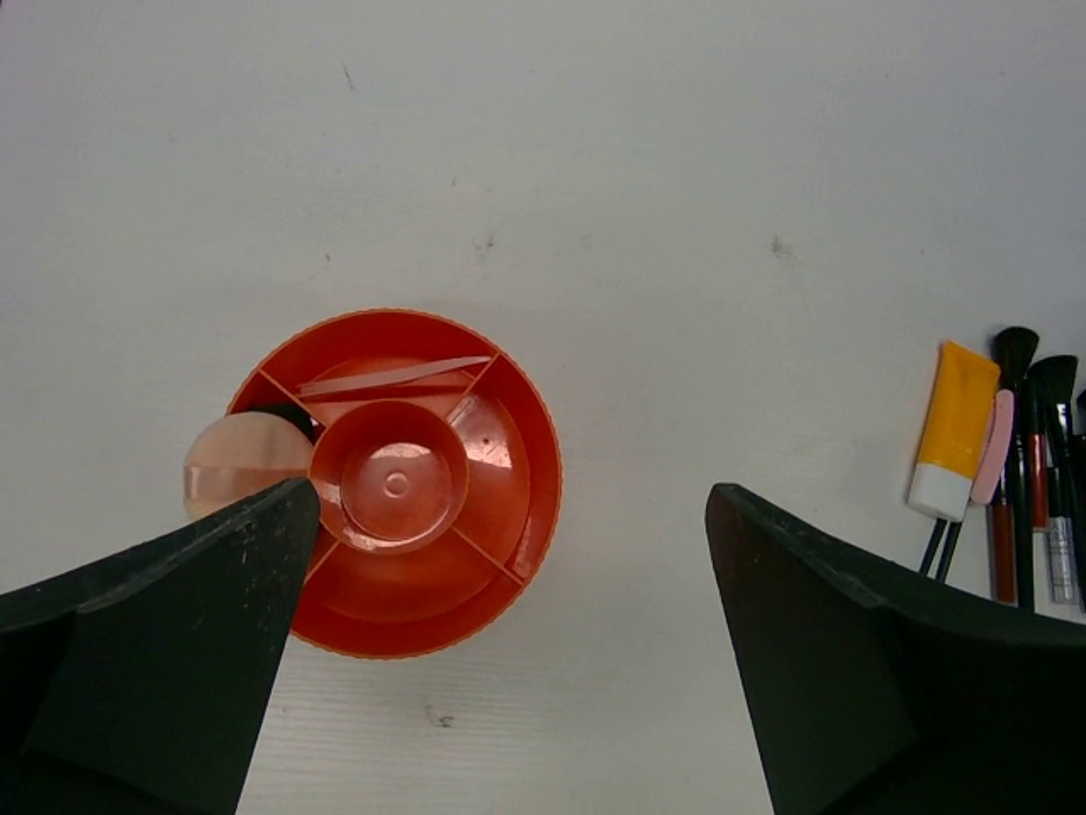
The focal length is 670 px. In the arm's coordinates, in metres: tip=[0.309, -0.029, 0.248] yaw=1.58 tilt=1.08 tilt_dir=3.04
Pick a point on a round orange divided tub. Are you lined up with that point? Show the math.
Round orange divided tub: pixel (509, 510)
Where the gripper would land if it went straight down: (467, 512)
Error right in the image ≈ 0.024 m
Error up in the image ≈ 0.003 m
Image right, in the arm's axes = (cos(yaw), sin(yaw)) = (cos(1.58), sin(1.58)) = (-0.009, 1.000)
Image up, in the arm's axes = (-sin(yaw), cos(yaw)) = (-1.000, -0.009)
Move = error right × image right + error up × image up = 0.024 × (-0.009, 1.000) + 0.003 × (-1.000, -0.009) = (-0.003, 0.024) m
Target = tip + move = (0.309, -0.029) + (-0.003, 0.024) = (0.306, -0.005) m
Distance to move = √((-0.003)² + 0.024²) = 0.024 m
Lined up (within 0.02 m)? 0.024 ≥ 0.02, so no
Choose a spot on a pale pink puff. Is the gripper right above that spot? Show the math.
Pale pink puff: pixel (235, 467)
Where the gripper would land if it went straight down: (467, 512)
Error right in the image ≈ -0.090 m
Error up in the image ≈ 0.017 m
Image right, in the arm's axes = (cos(yaw), sin(yaw)) = (cos(1.58), sin(1.58)) = (-0.009, 1.000)
Image up, in the arm's axes = (-sin(yaw), cos(yaw)) = (-1.000, -0.009)
Move = error right × image right + error up × image up = -0.090 × (-0.009, 1.000) + 0.017 × (-1.000, -0.009) = (-0.016, -0.090) m
Target = tip + move = (0.309, -0.029) + (-0.016, -0.090) = (0.293, -0.119) m
Distance to move = √((-0.016)² + (-0.090)²) = 0.091 m
Lined up (within 0.02 m)? 0.091 ≥ 0.02, so no
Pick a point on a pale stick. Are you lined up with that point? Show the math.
Pale stick: pixel (399, 377)
Where the gripper would land if it went straight down: (467, 512)
Error right in the image ≈ -0.028 m
Error up in the image ≈ 0.062 m
Image right, in the arm's axes = (cos(yaw), sin(yaw)) = (cos(1.58), sin(1.58)) = (-0.009, 1.000)
Image up, in the arm's axes = (-sin(yaw), cos(yaw)) = (-1.000, -0.009)
Move = error right × image right + error up × image up = -0.028 × (-0.009, 1.000) + 0.062 × (-1.000, -0.009) = (-0.062, -0.029) m
Target = tip + move = (0.309, -0.029) + (-0.062, -0.029) = (0.247, -0.058) m
Distance to move = √((-0.062)² + (-0.029)²) = 0.068 m
Lined up (within 0.02 m)? 0.068 ≥ 0.02, so no
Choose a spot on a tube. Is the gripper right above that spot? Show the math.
Tube: pixel (951, 433)
Where the gripper would land if it went straight down: (467, 512)
Error right in the image ≈ 0.314 m
Error up in the image ≈ 0.056 m
Image right, in the arm's axes = (cos(yaw), sin(yaw)) = (cos(1.58), sin(1.58)) = (-0.009, 1.000)
Image up, in the arm's axes = (-sin(yaw), cos(yaw)) = (-1.000, -0.009)
Move = error right × image right + error up × image up = 0.314 × (-0.009, 1.000) + 0.056 × (-1.000, -0.009) = (-0.059, 0.313) m
Target = tip + move = (0.309, -0.029) + (-0.059, 0.313) = (0.250, 0.284) m
Distance to move = √((-0.059)² + 0.313²) = 0.319 m
Lined up (within 0.02 m)? 0.319 ≥ 0.02, so no
